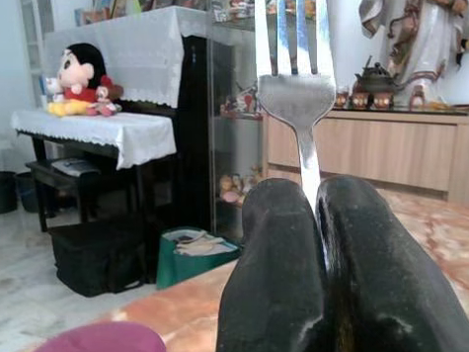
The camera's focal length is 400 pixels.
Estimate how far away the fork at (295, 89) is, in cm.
11.8
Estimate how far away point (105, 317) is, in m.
0.394
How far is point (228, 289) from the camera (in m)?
0.066
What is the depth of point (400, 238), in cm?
6.9
